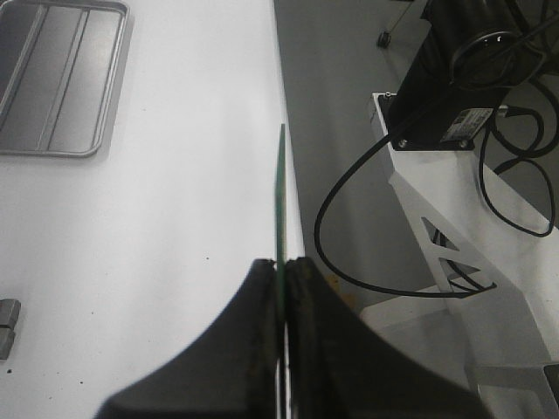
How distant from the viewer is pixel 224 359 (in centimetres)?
7.1

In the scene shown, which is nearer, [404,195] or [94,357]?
[94,357]

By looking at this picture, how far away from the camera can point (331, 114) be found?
1.647 metres

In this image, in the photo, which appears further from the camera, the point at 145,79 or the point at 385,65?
the point at 385,65

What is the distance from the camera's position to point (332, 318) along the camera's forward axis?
87 millimetres

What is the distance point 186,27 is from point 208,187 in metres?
0.237

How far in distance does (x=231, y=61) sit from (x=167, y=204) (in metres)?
0.208

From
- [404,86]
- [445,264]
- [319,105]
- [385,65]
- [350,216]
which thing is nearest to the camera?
[404,86]

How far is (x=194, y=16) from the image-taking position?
0.540m

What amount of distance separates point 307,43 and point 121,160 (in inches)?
63.51

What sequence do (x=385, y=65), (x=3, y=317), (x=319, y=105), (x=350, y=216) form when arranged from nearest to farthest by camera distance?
1. (x=3, y=317)
2. (x=350, y=216)
3. (x=319, y=105)
4. (x=385, y=65)

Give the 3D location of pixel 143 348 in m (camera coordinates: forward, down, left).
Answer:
(0.313, 0.115, 0.099)

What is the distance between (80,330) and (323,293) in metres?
0.276

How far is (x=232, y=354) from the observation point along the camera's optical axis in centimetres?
7.3

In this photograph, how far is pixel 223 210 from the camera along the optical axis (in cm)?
38.8

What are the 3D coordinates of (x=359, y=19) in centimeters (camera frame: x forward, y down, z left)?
(202.7, -80.3, -37.2)

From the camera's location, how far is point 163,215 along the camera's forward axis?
1.235 feet

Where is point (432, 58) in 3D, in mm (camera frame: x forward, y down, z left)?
(399, -122, -141)

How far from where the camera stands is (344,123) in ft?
5.345

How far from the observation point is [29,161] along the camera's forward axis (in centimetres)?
38.5

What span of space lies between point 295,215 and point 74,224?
19.0 centimetres

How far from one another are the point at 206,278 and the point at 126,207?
9.7 cm
